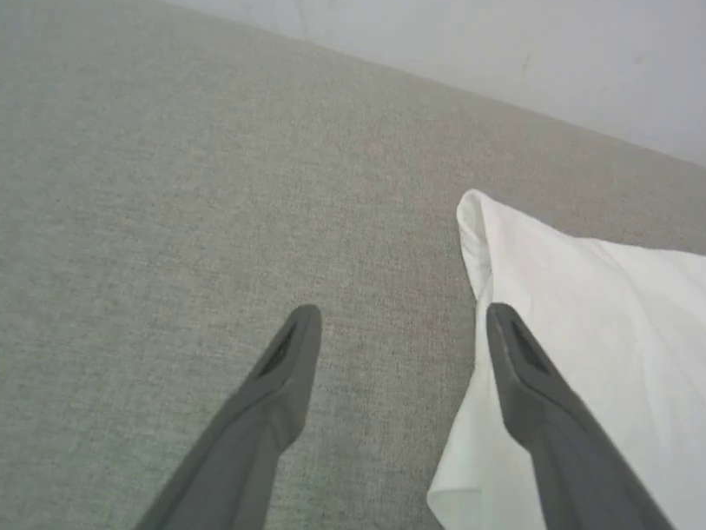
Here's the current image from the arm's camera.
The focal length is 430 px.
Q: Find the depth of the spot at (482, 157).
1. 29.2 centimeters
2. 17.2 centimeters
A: 1.
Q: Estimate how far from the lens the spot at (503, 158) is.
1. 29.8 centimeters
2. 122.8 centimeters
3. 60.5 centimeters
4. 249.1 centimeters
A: 1.
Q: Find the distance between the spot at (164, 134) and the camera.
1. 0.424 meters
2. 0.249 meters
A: 2.
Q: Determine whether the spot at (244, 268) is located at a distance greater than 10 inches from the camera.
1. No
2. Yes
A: 1.
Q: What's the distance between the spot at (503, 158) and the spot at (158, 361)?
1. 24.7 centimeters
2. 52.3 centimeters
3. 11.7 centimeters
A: 1.
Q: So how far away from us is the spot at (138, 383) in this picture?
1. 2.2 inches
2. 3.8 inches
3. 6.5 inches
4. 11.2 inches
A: 3.
